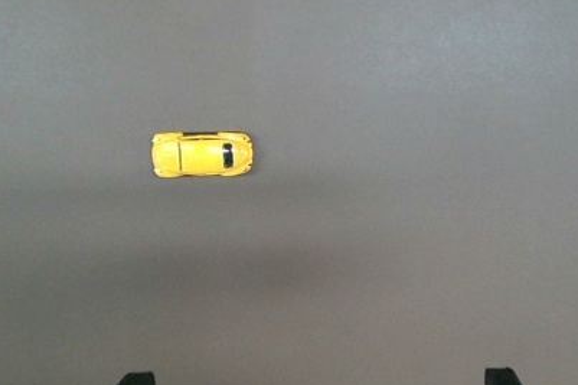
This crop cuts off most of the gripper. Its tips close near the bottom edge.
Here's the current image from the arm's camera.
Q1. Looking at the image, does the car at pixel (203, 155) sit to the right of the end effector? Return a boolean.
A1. false

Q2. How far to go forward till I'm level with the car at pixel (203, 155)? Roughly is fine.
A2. About 41 centimeters.

